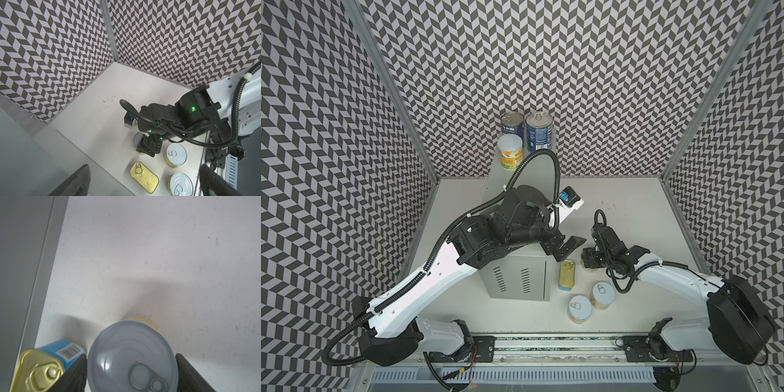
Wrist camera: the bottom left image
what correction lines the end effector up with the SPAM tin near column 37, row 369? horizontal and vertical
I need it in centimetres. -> 9.4 left, 2.2 down
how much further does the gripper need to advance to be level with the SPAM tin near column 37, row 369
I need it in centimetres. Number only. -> 0.9
